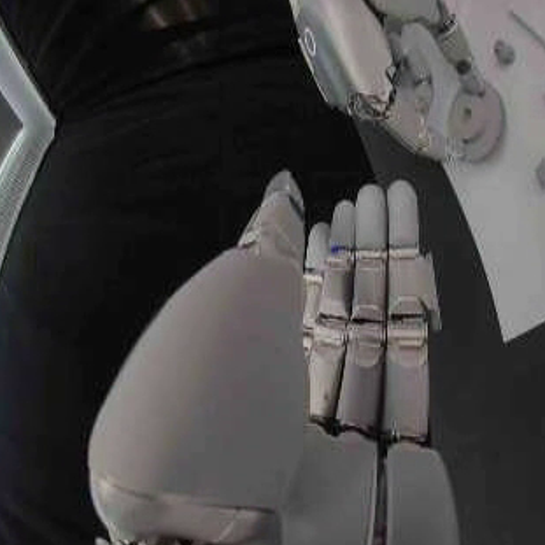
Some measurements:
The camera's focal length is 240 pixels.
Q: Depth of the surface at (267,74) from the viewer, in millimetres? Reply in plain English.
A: Around 1169 mm.
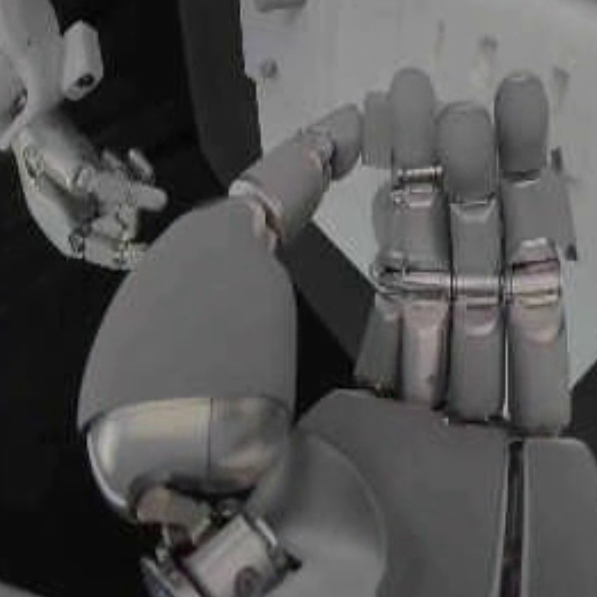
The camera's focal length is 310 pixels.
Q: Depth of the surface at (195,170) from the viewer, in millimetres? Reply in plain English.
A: Around 1292 mm.
